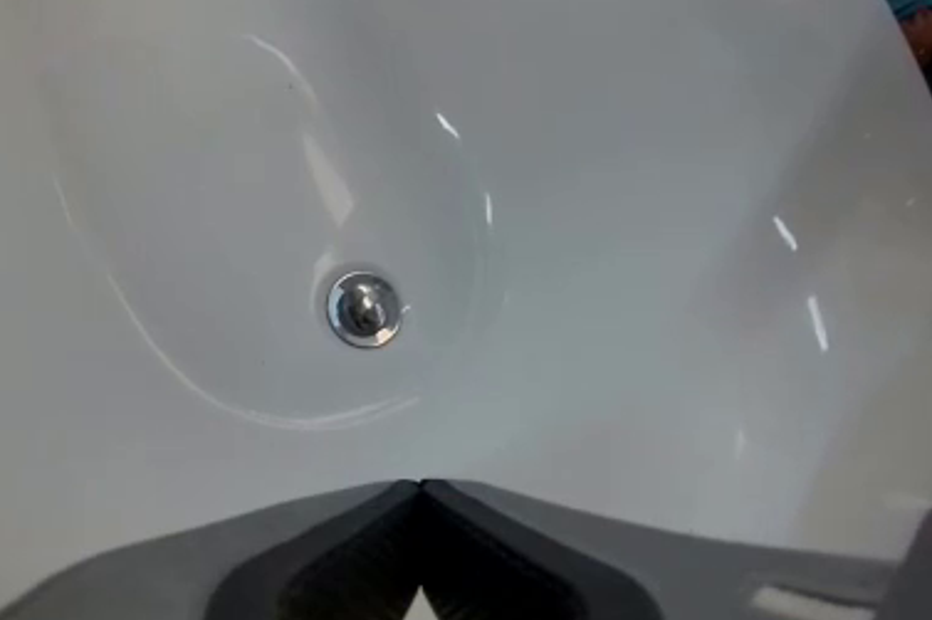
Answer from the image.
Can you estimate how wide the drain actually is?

around 2.6 inches

